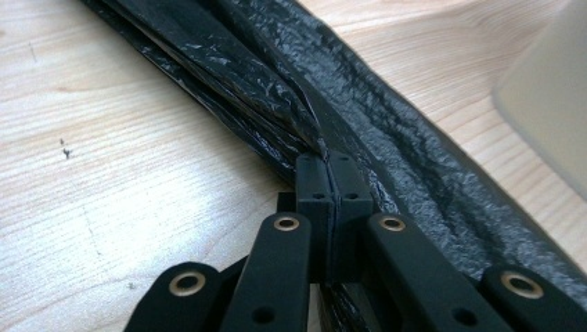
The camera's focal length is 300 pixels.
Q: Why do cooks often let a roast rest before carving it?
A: Resting lets the juices settle back into the meat, so less runs out when it's cut.
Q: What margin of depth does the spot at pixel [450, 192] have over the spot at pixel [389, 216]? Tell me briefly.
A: 4.8 centimetres, approximately.
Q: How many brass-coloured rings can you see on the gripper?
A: Four
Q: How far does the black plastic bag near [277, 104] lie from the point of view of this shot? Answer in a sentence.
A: The black plastic bag near [277, 104] sits about 11.7 centimetres away.
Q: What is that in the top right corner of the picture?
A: It's part of a smooth, pale beige object with a rounded corner.
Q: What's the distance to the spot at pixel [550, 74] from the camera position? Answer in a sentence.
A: It's 15.2 centimetres away.
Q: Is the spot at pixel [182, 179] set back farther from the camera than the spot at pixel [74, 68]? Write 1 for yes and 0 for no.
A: 0
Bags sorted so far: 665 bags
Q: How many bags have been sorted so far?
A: 665 bags
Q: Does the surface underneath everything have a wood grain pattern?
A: Yes, a light wood grain.
